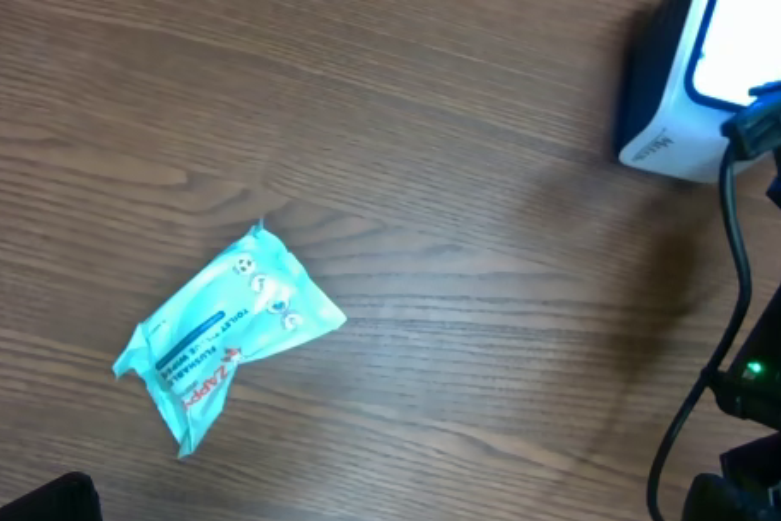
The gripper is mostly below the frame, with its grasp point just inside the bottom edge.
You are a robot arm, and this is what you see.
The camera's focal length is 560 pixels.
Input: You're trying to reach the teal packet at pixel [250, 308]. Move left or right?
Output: Left.
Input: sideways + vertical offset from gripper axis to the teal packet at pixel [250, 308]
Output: 76 millimetres to the left, 72 millimetres down.
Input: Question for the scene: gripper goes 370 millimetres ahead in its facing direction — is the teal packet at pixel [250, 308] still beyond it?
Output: No.
